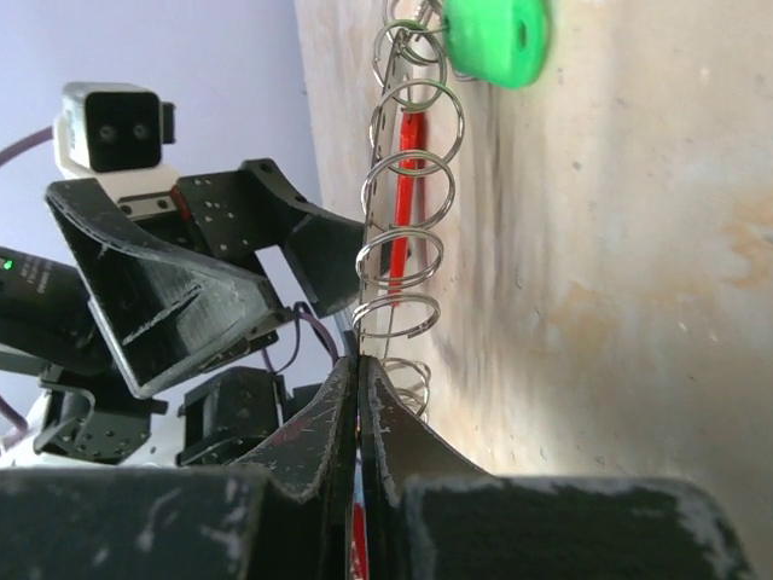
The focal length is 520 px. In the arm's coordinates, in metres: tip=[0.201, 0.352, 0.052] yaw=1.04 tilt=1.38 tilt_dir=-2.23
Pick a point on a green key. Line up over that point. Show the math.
Green key: pixel (497, 29)
Going straight down, the gripper lands at: (497, 346)
Error right in the image ~ -0.021 m
Error up in the image ~ 0.081 m
Image right, in the arm's axes = (cos(yaw), sin(yaw)) = (cos(1.04), sin(1.04)) = (0.506, 0.862)
Image up, in the arm's axes = (-sin(yaw), cos(yaw)) = (-0.862, 0.506)
Move = error right * image right + error up * image up = -0.021 * (0.506, 0.862) + 0.081 * (-0.862, 0.506) = (-0.080, 0.023) m
Target = tip + move = (0.201, 0.352) + (-0.080, 0.023) = (0.121, 0.375) m
Length of the move = sqrt((-0.080)**2 + 0.023**2) = 0.083 m
Lined up before the move (within 0.02 m)? 0.083 >= 0.02, so no
